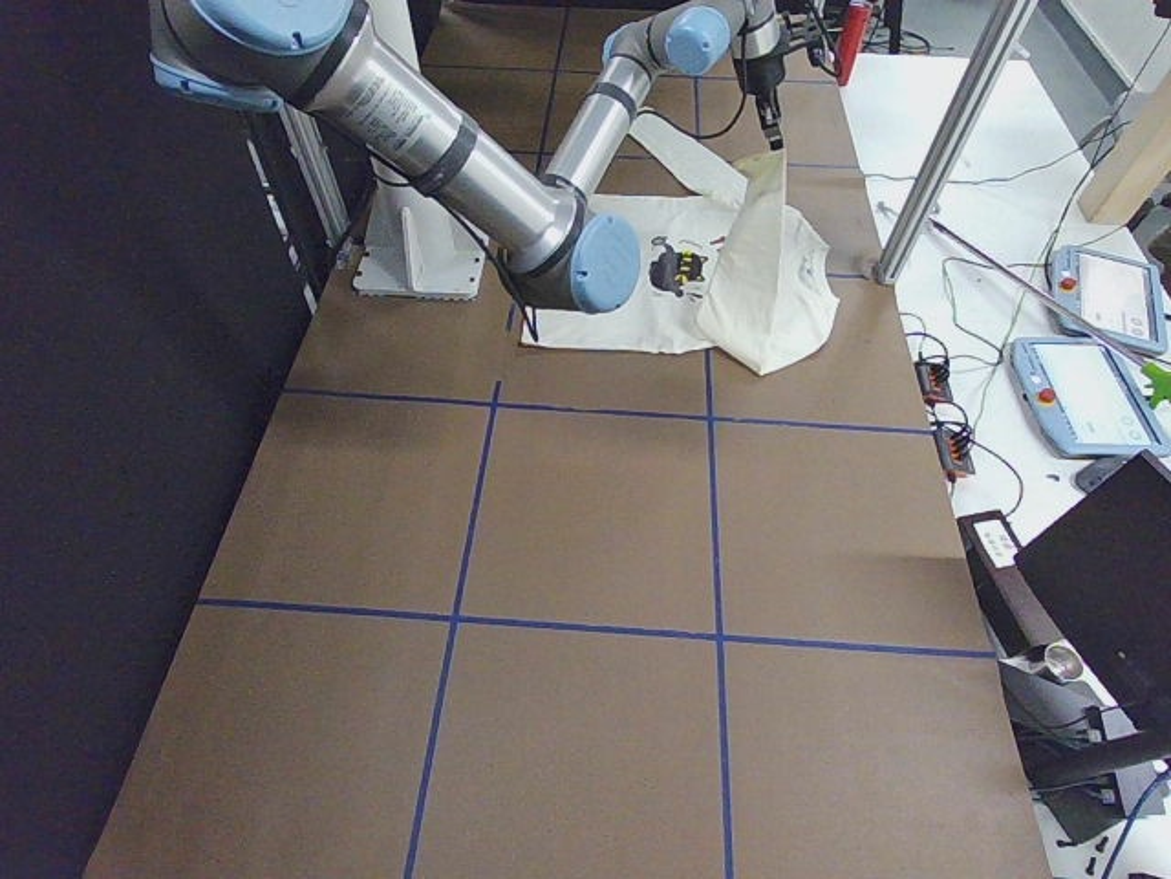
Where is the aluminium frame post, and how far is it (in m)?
(1003, 30), 1.015 m
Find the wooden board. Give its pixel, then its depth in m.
(1135, 165), 1.592 m
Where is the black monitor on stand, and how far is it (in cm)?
(1078, 614), 92.7 cm
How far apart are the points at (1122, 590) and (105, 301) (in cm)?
132.8
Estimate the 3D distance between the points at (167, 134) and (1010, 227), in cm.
183.0
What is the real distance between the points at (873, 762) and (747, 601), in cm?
26.4
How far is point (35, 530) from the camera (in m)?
0.776
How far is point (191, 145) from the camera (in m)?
1.001
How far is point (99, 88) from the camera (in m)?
0.814
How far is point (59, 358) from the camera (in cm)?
78.9
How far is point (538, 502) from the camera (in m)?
1.135
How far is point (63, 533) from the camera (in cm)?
81.9
